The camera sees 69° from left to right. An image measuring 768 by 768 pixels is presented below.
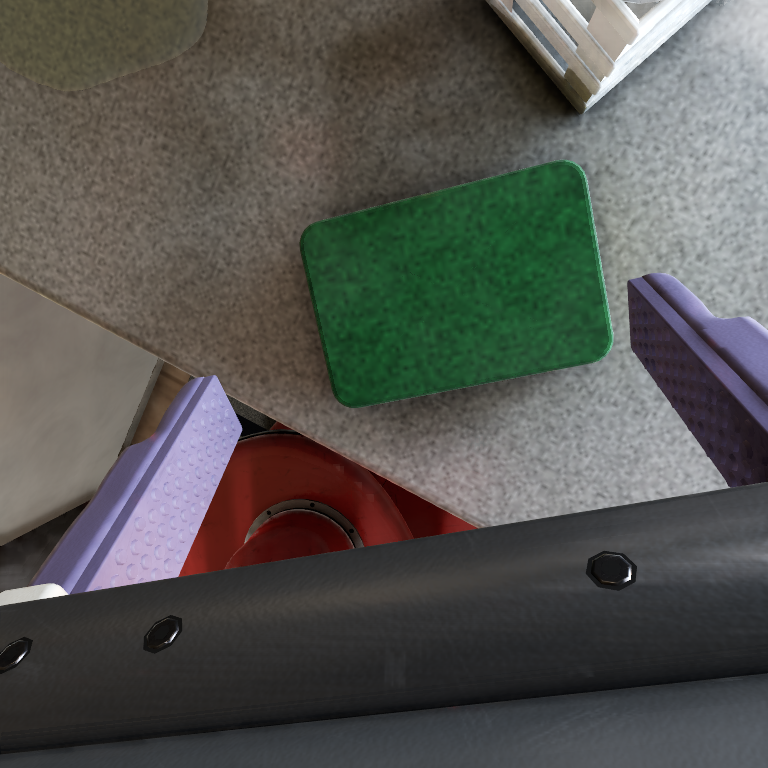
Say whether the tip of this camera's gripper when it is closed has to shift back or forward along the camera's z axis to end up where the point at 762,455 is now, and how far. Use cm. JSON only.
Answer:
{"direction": "back", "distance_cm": 6.8}

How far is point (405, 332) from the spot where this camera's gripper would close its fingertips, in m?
0.036

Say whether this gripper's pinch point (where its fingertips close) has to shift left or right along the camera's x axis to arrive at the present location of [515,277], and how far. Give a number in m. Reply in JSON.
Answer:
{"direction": "right", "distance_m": 0.033}

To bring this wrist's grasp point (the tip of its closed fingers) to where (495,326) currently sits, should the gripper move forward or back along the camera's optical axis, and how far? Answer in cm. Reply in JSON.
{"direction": "forward", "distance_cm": 2.9}

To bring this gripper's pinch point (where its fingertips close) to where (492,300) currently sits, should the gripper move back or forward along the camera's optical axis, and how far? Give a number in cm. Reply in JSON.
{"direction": "forward", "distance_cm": 2.8}

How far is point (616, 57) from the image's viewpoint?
0.489 ft

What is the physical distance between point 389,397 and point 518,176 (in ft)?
0.269

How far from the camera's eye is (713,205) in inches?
7.72

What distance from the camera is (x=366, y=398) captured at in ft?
0.628

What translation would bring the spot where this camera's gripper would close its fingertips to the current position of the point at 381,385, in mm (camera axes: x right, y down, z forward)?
(-10, 7, 38)

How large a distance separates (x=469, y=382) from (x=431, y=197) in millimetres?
61

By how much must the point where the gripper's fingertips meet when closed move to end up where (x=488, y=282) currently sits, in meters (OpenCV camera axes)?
(0.025, -0.027, 0.028)

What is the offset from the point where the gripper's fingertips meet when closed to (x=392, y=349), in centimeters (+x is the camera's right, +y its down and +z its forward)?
(-0.6, -0.5, 3.5)

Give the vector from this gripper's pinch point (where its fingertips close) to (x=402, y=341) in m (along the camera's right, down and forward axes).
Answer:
(-0.003, -0.008, 0.035)

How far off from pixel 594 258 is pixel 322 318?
9.0cm

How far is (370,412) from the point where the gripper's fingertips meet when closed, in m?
0.076

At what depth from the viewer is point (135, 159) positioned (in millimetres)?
225

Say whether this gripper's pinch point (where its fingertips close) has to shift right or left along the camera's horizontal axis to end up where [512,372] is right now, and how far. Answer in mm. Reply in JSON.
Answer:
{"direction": "right", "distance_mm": 33}

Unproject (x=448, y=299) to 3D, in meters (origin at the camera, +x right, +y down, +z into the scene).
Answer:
(0.021, -0.028, 0.183)

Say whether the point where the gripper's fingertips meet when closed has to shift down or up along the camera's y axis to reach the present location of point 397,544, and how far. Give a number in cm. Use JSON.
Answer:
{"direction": "down", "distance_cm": 2.5}
